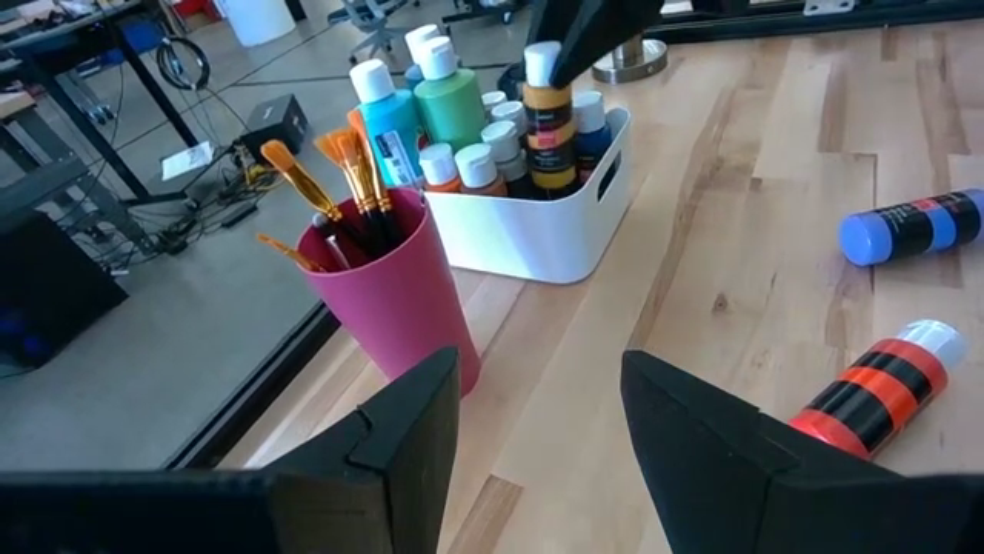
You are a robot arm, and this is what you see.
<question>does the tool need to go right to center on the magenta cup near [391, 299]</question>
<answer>no</answer>
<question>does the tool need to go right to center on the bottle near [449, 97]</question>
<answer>no</answer>
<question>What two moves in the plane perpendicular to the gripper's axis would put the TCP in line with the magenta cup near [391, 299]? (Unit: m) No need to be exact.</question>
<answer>Move 0.06 metres left and 0.04 metres down.</answer>
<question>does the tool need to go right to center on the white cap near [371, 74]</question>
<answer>no</answer>
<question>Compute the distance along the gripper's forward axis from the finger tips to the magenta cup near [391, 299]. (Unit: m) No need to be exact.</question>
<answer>0.14 metres in the pointing direction.</answer>
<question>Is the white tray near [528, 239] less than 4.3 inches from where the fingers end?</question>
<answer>no</answer>
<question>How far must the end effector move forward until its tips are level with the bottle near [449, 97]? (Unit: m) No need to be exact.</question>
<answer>0.27 metres ahead.</answer>
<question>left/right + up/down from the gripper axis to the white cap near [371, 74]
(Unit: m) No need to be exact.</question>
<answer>Aligning the claw with the white cap near [371, 74] in the end effector's frame takes 0.10 metres left and 0.07 metres up.</answer>
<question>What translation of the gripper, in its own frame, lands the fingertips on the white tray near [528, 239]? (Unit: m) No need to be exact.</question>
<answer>Move 0.01 metres right, 0.03 metres down and 0.23 metres forward.</answer>
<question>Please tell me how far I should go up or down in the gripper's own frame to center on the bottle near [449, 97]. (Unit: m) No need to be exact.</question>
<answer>The up/down offset of the bottle near [449, 97] from the tool axis, in gripper coordinates, is 0.06 metres up.</answer>
